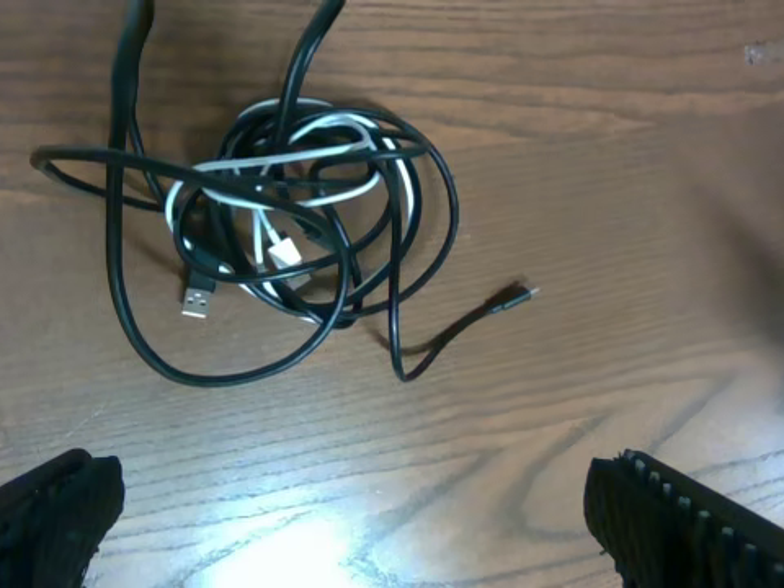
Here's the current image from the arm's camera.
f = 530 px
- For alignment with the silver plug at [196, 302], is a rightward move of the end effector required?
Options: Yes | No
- No
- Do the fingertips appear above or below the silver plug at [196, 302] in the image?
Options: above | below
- below
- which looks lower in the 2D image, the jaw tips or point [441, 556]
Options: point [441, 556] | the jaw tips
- point [441, 556]
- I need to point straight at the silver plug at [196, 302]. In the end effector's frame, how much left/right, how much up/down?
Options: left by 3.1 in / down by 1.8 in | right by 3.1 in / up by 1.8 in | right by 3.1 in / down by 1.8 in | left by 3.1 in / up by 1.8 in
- left by 3.1 in / down by 1.8 in
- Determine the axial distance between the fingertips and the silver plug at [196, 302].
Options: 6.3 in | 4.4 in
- 6.3 in
